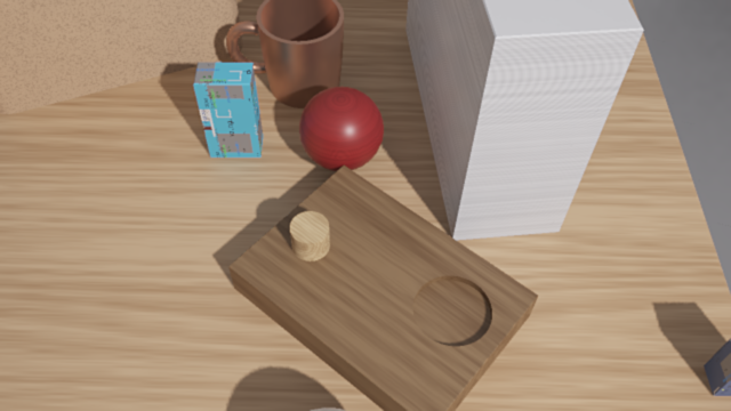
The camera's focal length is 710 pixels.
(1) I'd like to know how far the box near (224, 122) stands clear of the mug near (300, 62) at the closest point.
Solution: 0.037 metres
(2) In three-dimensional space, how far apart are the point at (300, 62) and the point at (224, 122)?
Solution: 0.080 metres
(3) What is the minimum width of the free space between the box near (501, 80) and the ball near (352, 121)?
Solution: 0.043 metres
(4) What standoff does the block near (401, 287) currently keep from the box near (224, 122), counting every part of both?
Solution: 0.073 metres
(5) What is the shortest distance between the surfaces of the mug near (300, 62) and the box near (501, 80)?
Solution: 0.066 metres
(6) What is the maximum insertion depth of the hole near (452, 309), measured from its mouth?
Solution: 0.006 metres
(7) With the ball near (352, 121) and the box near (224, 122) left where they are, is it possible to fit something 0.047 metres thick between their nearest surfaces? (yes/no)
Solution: no
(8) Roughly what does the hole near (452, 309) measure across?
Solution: 0.053 metres
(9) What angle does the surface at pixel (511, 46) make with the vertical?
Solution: 0°
